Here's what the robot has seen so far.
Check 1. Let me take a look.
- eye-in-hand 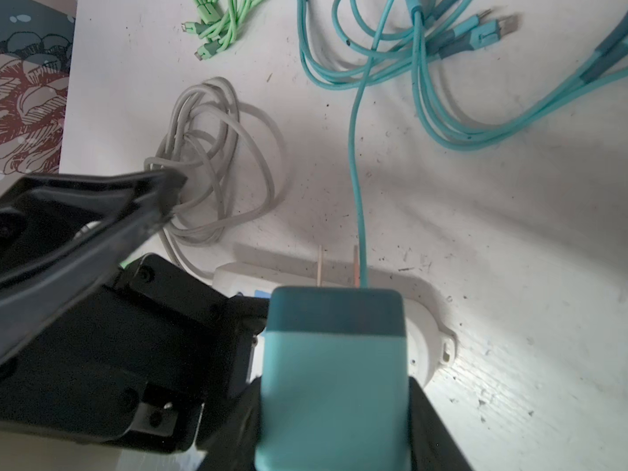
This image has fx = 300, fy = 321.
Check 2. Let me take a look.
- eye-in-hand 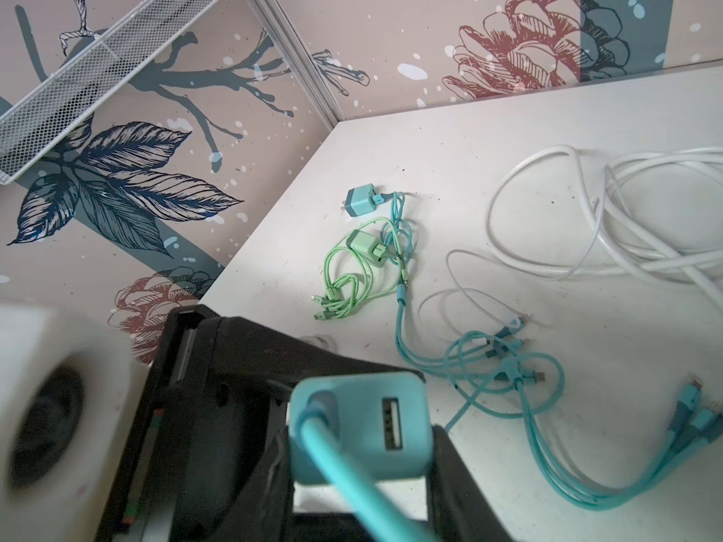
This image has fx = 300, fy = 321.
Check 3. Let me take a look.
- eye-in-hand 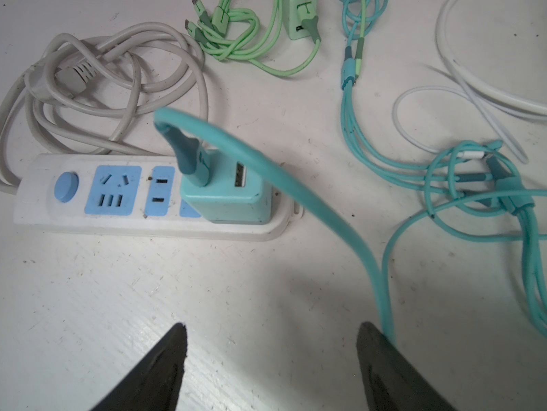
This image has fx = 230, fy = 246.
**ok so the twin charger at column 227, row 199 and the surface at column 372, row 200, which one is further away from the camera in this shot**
The surface at column 372, row 200.

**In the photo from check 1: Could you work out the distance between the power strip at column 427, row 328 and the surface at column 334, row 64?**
18.5cm.

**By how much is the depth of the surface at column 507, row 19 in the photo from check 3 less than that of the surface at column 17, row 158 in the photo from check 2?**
21.6cm.

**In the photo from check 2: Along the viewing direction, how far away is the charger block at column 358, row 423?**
8.4cm.

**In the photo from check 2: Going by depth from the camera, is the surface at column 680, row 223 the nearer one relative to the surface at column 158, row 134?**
Yes.

